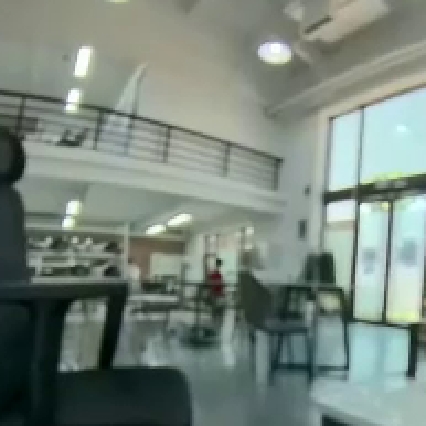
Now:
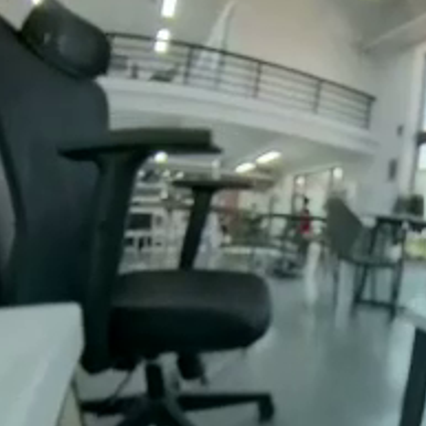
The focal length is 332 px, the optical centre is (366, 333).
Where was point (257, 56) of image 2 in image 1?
[166, 120]
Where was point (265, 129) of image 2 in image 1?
[176, 193]
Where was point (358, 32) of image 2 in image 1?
[265, 96]
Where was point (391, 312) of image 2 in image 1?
[309, 373]
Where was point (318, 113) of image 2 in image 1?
[228, 176]
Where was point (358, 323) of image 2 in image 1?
[278, 388]
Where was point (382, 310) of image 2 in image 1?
[301, 372]
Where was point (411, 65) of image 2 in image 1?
[316, 127]
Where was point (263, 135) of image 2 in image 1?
[174, 199]
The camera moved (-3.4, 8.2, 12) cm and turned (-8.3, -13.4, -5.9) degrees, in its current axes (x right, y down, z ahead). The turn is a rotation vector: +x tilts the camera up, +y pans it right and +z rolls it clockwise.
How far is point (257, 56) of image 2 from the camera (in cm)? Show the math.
Match in image 1: (166, 120)
Lens distortion: too large to triangulate
Depth by eye ≈ 450.4 cm
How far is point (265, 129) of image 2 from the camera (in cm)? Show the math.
Match in image 1: (176, 193)
Lens distortion: too large to triangulate
Depth by eye ≈ 501.4 cm
